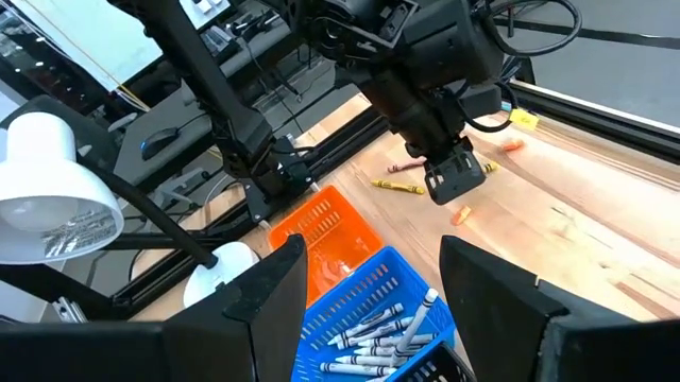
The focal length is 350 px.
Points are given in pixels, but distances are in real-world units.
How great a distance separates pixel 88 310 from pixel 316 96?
103.04 inches

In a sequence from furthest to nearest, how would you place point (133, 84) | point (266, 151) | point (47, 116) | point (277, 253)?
point (133, 84) → point (266, 151) → point (47, 116) → point (277, 253)

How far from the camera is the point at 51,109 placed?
7.689 ft

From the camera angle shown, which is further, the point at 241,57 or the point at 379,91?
the point at 241,57

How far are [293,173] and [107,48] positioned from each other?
2590mm

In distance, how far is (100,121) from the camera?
9.363 feet

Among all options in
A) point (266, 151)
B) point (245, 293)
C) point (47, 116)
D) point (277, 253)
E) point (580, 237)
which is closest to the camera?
point (245, 293)

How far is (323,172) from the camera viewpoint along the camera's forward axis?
0.606 metres

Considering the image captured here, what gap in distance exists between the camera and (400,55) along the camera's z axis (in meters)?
0.292

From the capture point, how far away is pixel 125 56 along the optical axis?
2.485 metres

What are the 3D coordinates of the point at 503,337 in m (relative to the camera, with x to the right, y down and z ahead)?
(0.033, 0.031, 0.071)

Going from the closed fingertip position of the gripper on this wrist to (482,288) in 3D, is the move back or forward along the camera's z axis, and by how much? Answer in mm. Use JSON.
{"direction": "back", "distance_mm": 30}

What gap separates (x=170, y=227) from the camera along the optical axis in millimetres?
486

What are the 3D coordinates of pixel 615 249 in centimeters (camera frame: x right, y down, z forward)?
(24.5, 5.4, 31.1)

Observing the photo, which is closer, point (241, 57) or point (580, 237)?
point (580, 237)

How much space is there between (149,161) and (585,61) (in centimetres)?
199.7

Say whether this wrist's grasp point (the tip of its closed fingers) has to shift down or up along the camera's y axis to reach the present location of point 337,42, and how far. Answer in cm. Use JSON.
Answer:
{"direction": "up", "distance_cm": 14.4}

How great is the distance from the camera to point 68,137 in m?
0.377

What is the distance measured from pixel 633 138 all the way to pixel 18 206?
24.17 inches

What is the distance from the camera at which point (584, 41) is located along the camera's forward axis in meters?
1.822

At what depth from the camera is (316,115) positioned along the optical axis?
8.870 ft

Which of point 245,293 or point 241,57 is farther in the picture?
point 241,57

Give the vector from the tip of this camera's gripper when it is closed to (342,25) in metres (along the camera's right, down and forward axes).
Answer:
(-0.014, -0.154, 0.172)

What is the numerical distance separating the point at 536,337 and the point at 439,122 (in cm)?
31.7

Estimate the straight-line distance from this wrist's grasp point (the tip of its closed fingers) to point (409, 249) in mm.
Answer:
322

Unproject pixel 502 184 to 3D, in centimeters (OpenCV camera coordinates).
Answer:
(18.9, -0.9, 41.8)

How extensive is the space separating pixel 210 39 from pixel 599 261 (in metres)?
1.074
